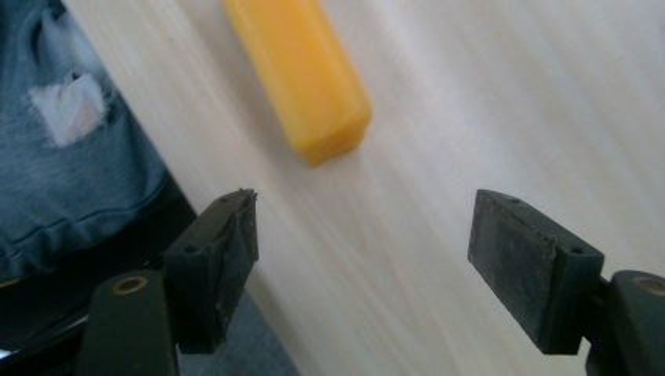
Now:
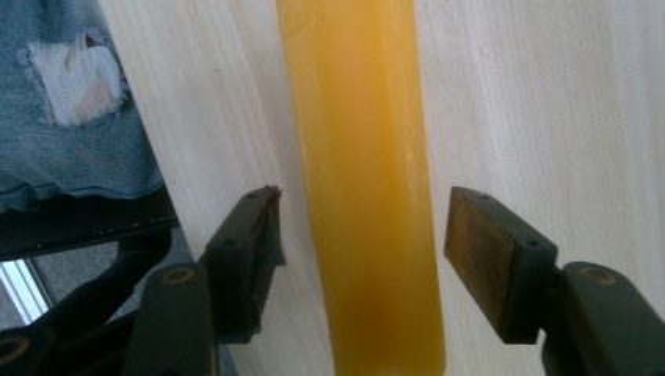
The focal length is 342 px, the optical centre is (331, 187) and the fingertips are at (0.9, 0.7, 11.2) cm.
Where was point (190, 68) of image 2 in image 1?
[151, 45]
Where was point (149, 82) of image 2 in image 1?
[124, 66]
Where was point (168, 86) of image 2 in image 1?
[140, 67]
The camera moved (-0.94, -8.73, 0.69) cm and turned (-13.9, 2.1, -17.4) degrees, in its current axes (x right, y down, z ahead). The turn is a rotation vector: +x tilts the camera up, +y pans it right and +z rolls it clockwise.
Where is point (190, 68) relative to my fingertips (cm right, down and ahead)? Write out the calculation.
In image 1: (151, 45)
Lens distortion: small
Corrected for the turn = (151, 45) rotated by (13.9, -2.1, 17.4) degrees = (177, -132)
Parallax in y = -132 − 68 = -200 px
Pixels from centre = -132 − 187 = -319 px
Depth = (focal length × move down − pixels from centre × move ahead) / parallax = (342 × (-8.73) − (-319) × 0.69) / (-200) = (-2985.66 − (-220.11)) / (-200) = -2765.55 / (-200) = 13.8 cm
Right of the camera = (x − centre x) × depth / focal length = (190 − 331) × 13.8 / 342 = -5.7 cm
Down from the camera = (y − centre y) × depth / focal length = (68 − 187) × 13.8 / 342 = -4.8 cm
From the fingertips = (right, down, depth) − fingertips = (-5.7, -4.8, 13.8) − (0.9, 0.7, 11.2) = (-6.6, -5.5, 2.6) cm
Would the fingertips close on that exact spot? no
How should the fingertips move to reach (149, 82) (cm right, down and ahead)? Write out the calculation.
In image 1: (124, 66)
Lens distortion: small
Corrected for the turn = (124, 66) rotated by (13.9, -2.1, 17.4) degrees = (141, -115)
Parallax in y = -115 − 82 = -197 px
Pixels from centre = -115 − 187 = -302 px
Depth = (focal length × move down − pixels from centre × move ahead) / parallax = (342 × (-8.73) − (-302) × 0.69) / (-197) = (-2985.66 − (-208.38)) / (-197) = -2777.28 / (-197) = 14.1 cm
Right of the camera = (x − centre x) × depth / focal length = (149 − 331) × 14.1 / 342 = -7.5 cm
Down from the camera = (y − centre y) × depth / focal length = (82 − 187) × 14.1 / 342 = -4.3 cm
From the fingertips = (right, down, depth) − fingertips = (-7.5, -4.3, 14.1) − (0.9, 0.7, 11.2) = (-8.4, -5.0, 2.9) cm
Would the fingertips close on that exact spot? no
